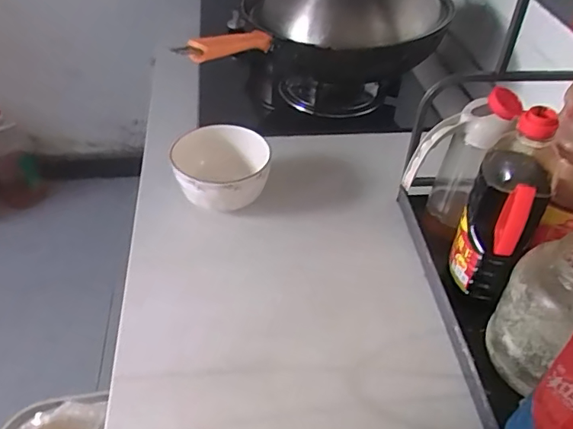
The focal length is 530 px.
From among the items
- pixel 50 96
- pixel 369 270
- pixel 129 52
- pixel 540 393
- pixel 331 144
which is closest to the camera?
pixel 540 393

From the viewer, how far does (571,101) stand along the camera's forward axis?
56.1 centimetres

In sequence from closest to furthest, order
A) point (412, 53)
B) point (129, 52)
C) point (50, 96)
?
point (412, 53) → point (129, 52) → point (50, 96)

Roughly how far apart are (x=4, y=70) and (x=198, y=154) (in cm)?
139.1

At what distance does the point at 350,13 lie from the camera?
0.776 m

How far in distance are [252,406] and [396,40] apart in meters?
0.558

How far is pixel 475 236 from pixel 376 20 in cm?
37.2

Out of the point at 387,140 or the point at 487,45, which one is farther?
the point at 487,45

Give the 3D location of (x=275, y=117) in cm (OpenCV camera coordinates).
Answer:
(-2.1, -18.8, 103.2)

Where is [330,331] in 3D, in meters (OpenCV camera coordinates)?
(0.049, 0.132, 0.598)

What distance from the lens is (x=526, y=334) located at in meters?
0.491

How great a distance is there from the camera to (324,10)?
2.471ft

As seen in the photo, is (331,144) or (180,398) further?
(331,144)

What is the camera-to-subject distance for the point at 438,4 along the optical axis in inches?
32.42

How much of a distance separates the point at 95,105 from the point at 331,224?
1348mm

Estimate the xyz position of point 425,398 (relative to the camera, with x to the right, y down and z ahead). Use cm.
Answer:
(14.0, 18.7, 53.7)

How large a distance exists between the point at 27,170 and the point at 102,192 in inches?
9.67

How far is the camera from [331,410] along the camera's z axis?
522 mm

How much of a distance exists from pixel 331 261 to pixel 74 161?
1.396 m

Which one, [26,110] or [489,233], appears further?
[26,110]

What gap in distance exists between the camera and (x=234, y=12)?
1.116 meters

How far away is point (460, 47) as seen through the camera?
3.384 feet

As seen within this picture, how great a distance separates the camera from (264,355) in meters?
0.576
